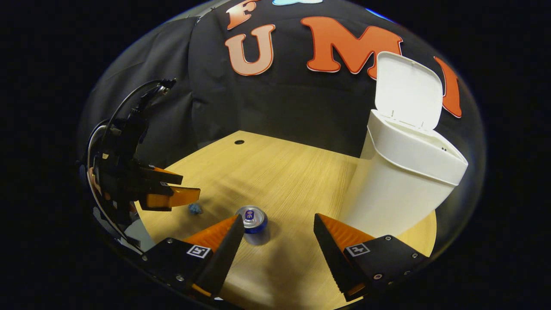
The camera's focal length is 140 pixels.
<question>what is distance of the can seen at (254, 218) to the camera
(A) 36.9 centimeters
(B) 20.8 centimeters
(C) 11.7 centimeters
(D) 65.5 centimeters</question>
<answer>(B)</answer>
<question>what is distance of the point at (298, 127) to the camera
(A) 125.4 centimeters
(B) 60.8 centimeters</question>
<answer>(B)</answer>
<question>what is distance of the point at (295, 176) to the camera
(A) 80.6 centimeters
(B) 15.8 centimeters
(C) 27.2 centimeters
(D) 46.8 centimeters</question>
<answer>(D)</answer>
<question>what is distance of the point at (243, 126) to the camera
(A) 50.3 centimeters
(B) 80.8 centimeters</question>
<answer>(B)</answer>
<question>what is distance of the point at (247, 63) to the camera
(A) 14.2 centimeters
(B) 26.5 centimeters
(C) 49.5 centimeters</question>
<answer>(C)</answer>
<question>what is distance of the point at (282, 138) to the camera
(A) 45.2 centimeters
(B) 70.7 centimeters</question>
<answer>(B)</answer>
